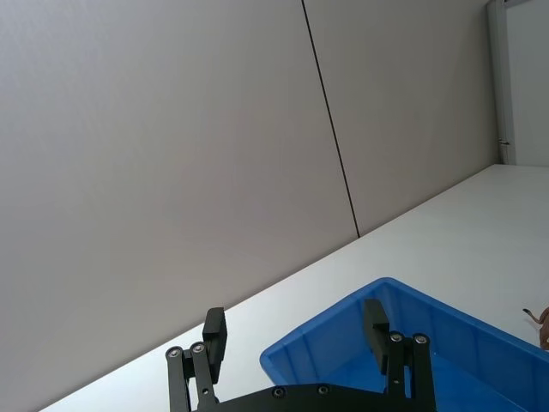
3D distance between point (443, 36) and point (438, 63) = 53 millimetres.
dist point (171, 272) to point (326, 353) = 262 millimetres.
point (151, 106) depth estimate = 459 millimetres.
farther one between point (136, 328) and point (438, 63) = Point (438, 63).
